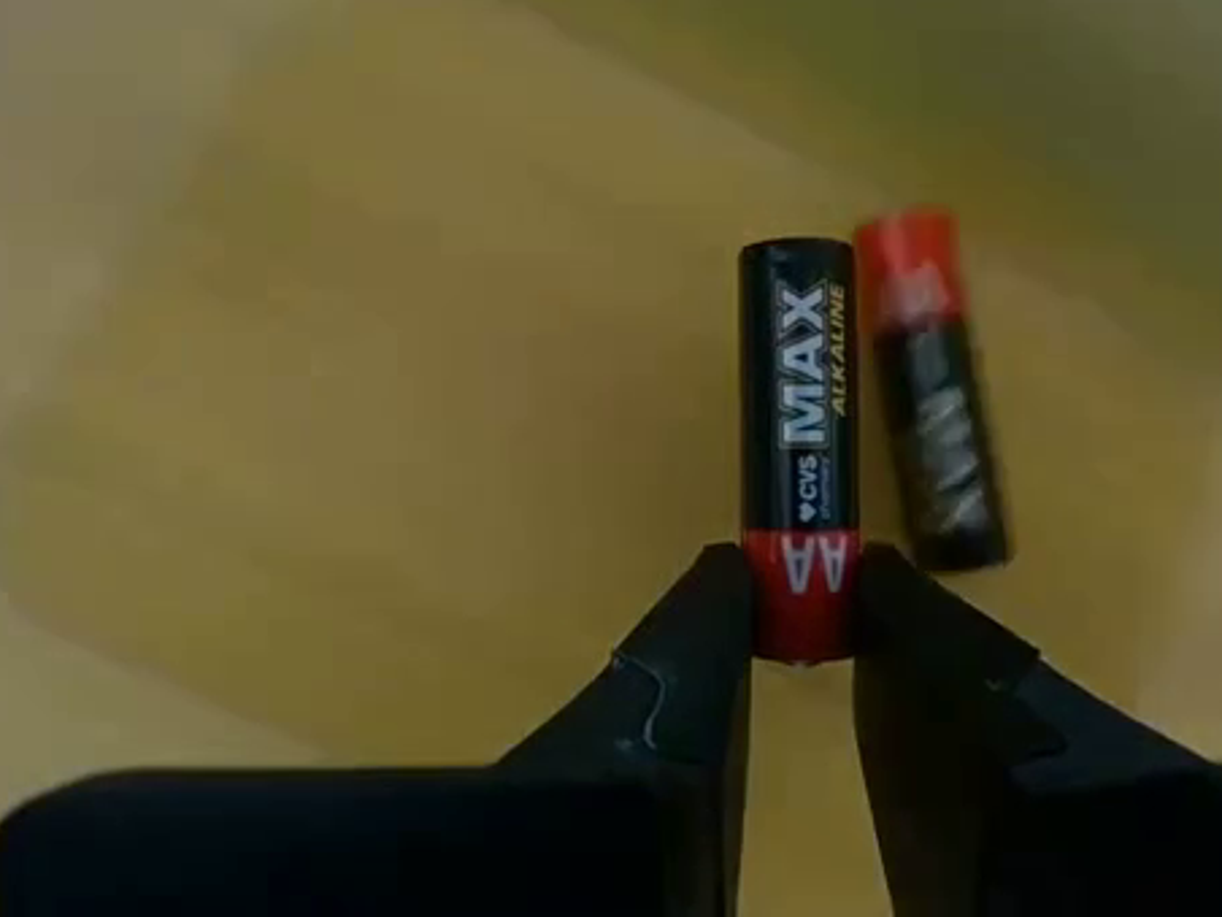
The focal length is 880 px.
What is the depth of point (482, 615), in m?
0.129
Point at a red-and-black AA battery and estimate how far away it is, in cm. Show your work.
Position in the image: (798, 269)
Edges: (797, 239), (801, 661)
Apparent size = sqrt((801 - 797)**2 + (661 - 239)**2) = 422 px
True size ~ 4.8 cm
Depth = focal length * true size / apparent size = 880 * 4.8 / 422 = 10.0 cm
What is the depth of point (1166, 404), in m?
0.138
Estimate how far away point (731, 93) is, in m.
0.137
